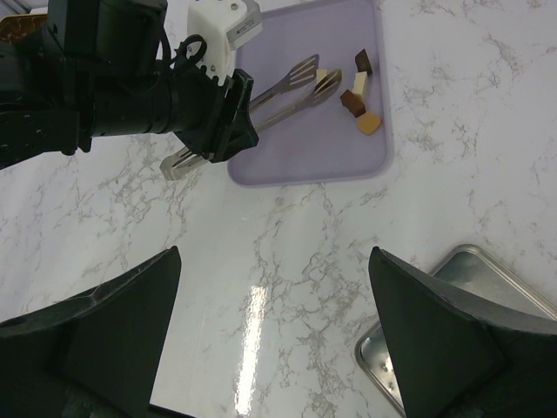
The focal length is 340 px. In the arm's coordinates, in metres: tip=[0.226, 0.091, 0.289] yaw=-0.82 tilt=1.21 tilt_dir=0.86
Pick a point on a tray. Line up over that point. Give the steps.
Tray: at (296, 157)
Where the gripper would land: (342, 299)
Error right in the picture: about -0.049 m
Error up in the picture: about 0.192 m
Picture right, in the arm's axes = (cos(yaw), sin(yaw)) = (cos(-0.82), sin(-0.82)) = (0.682, -0.731)
Picture up, in the arm's axes = (-sin(yaw), cos(yaw)) = (0.731, 0.682)
Move = error right * picture right + error up * picture up = -0.049 * (0.682, -0.731) + 0.192 * (0.731, 0.682) = (0.107, 0.167) m
Goal = tip + move = (0.226, 0.091) + (0.107, 0.167) = (0.333, 0.258) m
Length of the move = sqrt(0.107^2 + 0.167^2) = 0.198 m
Lined up before the move (within 0.02 m)? 0.198 >= 0.02, so no
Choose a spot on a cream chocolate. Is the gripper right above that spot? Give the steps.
Cream chocolate: at (322, 77)
Where the gripper would land: (342, 299)
Error right in the picture: about -0.004 m
Error up in the picture: about 0.305 m
Picture right, in the arm's axes = (cos(yaw), sin(yaw)) = (cos(-0.82), sin(-0.82)) = (0.682, -0.731)
Picture up, in the arm's axes = (-sin(yaw), cos(yaw)) = (0.731, 0.682)
Move = error right * picture right + error up * picture up = -0.004 * (0.682, -0.731) + 0.305 * (0.731, 0.682) = (0.220, 0.211) m
Goal = tip + move = (0.226, 0.091) + (0.220, 0.211) = (0.446, 0.302) m
Length of the move = sqrt(0.220^2 + 0.211^2) = 0.305 m
Lined up (within 0.02 m)? 0.305 >= 0.02, so no
